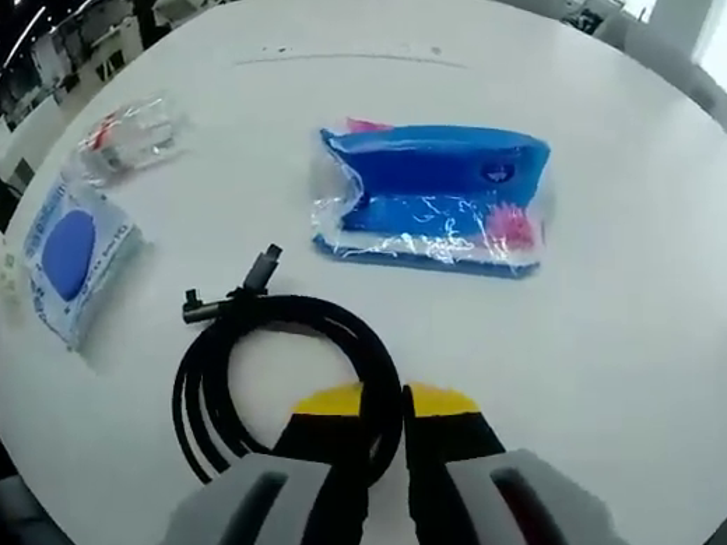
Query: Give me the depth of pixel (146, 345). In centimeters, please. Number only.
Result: 11.9
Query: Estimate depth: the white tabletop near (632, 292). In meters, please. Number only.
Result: 0.119
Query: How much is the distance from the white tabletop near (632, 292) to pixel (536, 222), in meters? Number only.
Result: 0.079
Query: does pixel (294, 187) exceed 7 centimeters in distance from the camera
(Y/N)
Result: Y
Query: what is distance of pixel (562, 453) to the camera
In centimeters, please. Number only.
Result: 8.9
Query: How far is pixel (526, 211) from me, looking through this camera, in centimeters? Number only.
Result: 12.9
